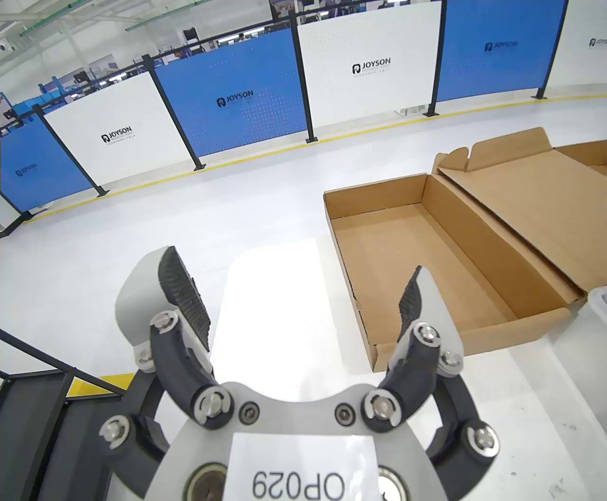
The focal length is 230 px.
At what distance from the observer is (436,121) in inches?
89.77

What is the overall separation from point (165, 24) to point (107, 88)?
1.383 meters

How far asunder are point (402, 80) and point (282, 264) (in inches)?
108.30

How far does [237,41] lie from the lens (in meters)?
1.956

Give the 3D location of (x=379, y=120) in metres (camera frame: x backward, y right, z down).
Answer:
(-2.486, 0.967, -1.493)

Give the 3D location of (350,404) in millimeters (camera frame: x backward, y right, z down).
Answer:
(-61, 16, 41)

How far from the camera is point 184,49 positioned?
194.5cm

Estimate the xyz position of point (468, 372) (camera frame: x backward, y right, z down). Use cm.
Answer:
(-24.6, 20.0, 13.5)

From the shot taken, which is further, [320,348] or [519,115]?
[519,115]

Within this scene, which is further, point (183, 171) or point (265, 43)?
point (183, 171)

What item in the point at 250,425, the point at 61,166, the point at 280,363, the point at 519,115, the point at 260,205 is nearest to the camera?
the point at 250,425

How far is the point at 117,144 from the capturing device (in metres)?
2.337

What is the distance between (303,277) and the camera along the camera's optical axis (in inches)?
15.41

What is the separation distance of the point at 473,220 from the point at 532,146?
0.289m

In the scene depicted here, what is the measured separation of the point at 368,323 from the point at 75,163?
3478mm

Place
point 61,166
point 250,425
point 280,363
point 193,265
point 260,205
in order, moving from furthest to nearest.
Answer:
point 61,166, point 260,205, point 193,265, point 280,363, point 250,425

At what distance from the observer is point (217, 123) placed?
2331 mm

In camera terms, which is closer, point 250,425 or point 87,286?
point 250,425

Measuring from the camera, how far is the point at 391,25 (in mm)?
1873

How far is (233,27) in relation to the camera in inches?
102.74

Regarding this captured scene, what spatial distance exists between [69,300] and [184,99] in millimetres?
2012

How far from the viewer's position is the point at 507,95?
2.352 metres

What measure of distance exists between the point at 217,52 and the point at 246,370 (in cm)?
264.4
